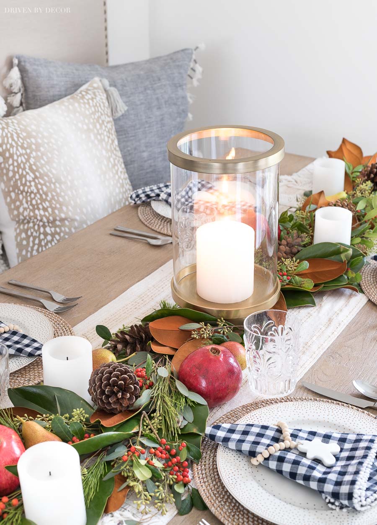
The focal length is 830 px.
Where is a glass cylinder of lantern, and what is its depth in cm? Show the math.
Position in the image: (225, 220)
Edge pixels: (225, 125), (225, 317)
Size in the image = 317 - 125 = 192 px
Real size ≈ 29.8 cm
Distance = focal length · real size / size in the image = 830 · 29.8 / 192 = 128.8 cm
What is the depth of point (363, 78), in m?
2.437
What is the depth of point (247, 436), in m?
1.059
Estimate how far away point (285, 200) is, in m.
1.840
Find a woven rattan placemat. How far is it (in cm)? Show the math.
Position in the image: (37, 364)
Edge pixels: (16, 387), (59, 316)
Size in the image = √((59 - 16)² + (387 - 316)²) = 83 px
Real size ≈ 12.3 cm
Distance = focal length · real size / size in the image = 830 · 12.3 / 83 = 123.0 cm
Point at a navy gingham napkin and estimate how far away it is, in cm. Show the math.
Position in the image: (166, 192)
Edge pixels: (130, 197), (213, 186)
Size in the image = √((213 - 130)² + (197 - 186)²) = 84 px
Real size ≈ 17.8 cm
Distance = focal length · real size / size in the image = 830 · 17.8 / 84 = 175.9 cm
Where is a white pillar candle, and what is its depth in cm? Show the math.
Position in the image: (225, 262)
Edge pixels: (225, 220), (225, 303)
Size in the image = 303 - 220 = 83 px
Real size ≈ 12.7 cm
Distance = focal length · real size / size in the image = 830 · 12.7 / 83 = 127.0 cm
